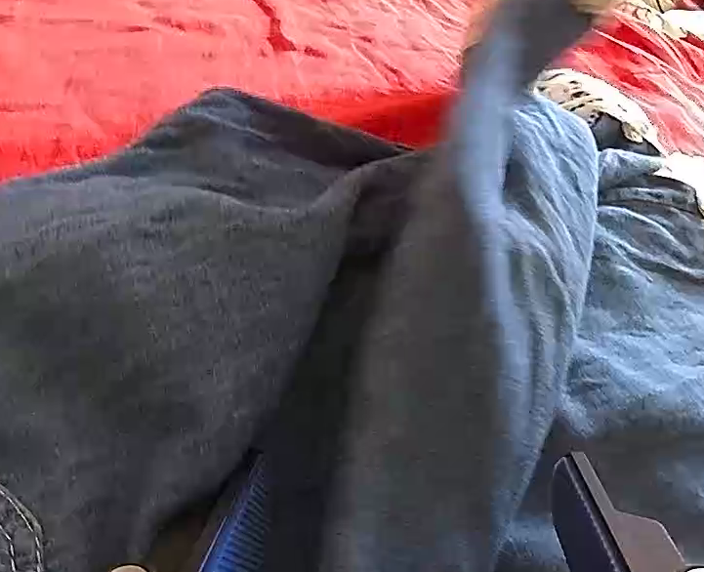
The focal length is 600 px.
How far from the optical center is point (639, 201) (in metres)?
0.224

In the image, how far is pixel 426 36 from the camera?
12.88 inches

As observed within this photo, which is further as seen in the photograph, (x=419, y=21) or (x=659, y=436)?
(x=419, y=21)

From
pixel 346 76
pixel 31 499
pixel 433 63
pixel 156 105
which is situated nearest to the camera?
pixel 31 499

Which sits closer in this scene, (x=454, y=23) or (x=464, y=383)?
(x=464, y=383)

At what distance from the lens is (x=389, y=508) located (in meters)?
0.107

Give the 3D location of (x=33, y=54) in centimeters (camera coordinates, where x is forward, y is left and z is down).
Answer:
(21.6, 13.7, -9.9)

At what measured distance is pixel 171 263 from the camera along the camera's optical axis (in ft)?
0.363

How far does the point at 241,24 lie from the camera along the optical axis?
27.5 cm

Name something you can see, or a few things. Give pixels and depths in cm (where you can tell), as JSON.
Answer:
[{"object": "lifted leg", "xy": [517, 85]}, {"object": "red bedspread", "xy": [79, 45], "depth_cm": 23.0}]

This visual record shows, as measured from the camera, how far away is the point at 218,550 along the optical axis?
0.274ft

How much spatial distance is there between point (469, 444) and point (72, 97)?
0.191 m

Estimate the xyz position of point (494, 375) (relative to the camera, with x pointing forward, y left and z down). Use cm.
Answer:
(11.5, -2.8, 1.8)

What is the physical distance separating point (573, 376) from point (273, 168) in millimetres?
101

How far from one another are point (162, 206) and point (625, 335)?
0.145 meters

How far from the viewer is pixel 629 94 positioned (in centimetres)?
35.4

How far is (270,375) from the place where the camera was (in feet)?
0.346

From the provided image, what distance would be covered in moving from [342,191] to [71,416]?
0.242ft
